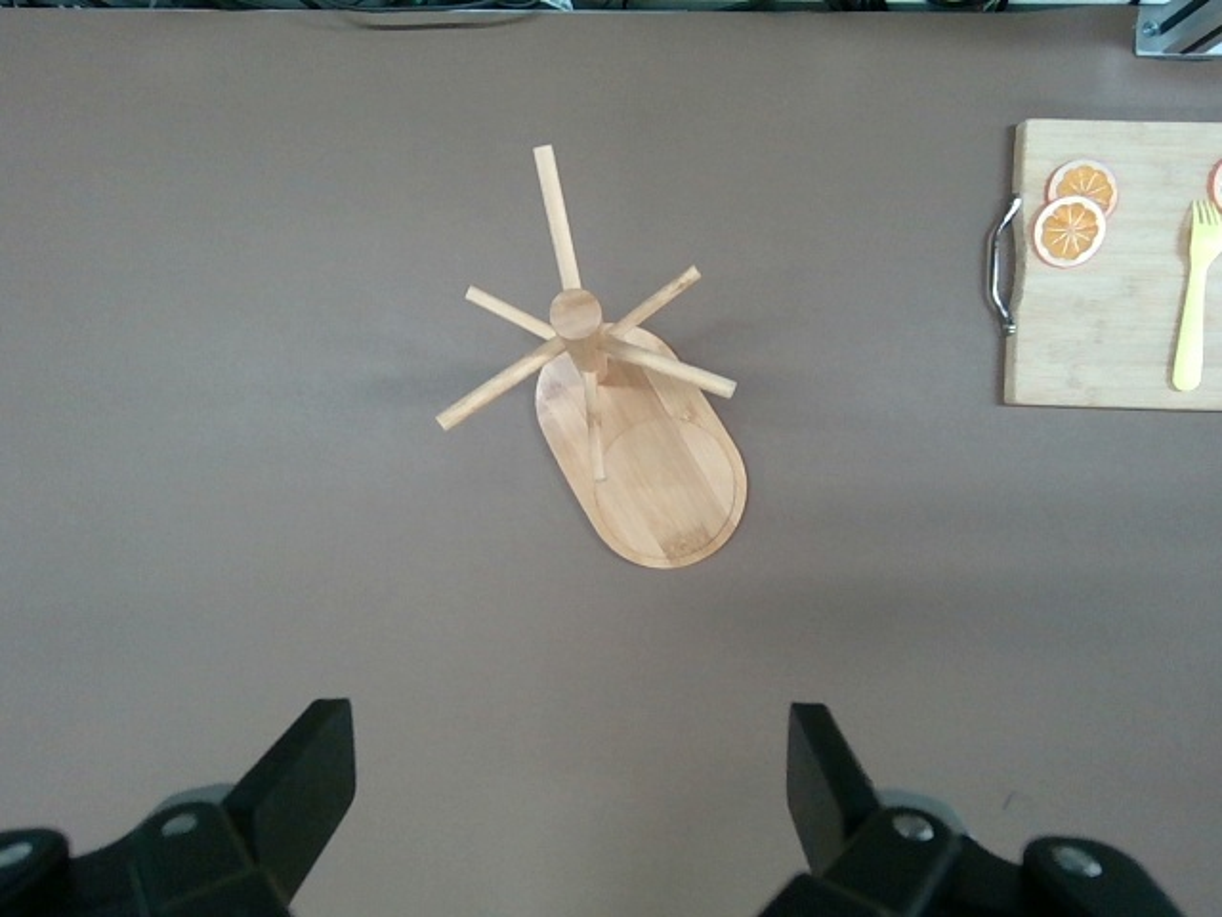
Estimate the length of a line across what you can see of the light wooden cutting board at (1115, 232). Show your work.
Actual span ≈ 23.6 cm
Edge pixels: (1112, 406), (1118, 123)
Apparent span = √((1118 - 1112)² + (406 - 123)²) = 283 px
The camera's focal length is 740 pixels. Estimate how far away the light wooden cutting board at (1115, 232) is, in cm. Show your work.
Distance from the camera = focal length × actual span / apparent span = 740 × 23.6 / 283 = 61.7 cm
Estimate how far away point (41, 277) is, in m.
0.627
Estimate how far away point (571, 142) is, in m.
0.626
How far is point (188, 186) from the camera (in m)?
0.625
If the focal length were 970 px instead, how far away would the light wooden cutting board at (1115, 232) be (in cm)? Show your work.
Distance from the camera = focal length × actual span / apparent span = 970 × 23.6 / 283 = 80.9 cm
